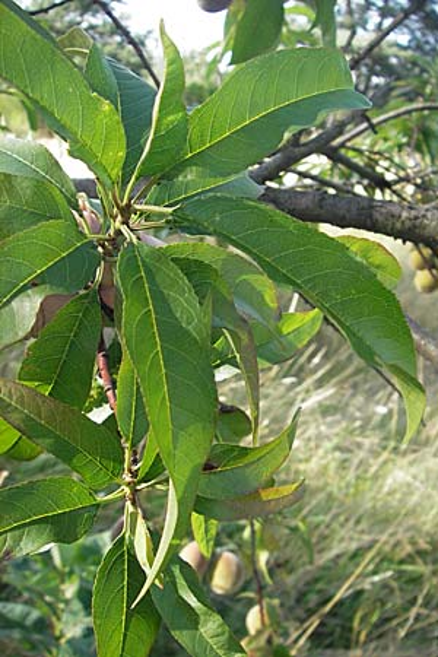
the sunlit leaf at column 320, row 282 camera depth: 22.2 inches.
the green lanceolate leaf at column 168, row 375 length: 4.7 inches.
the green lanceolate leaf at column 168, row 375 depth from viewpoint: 20.8 inches.
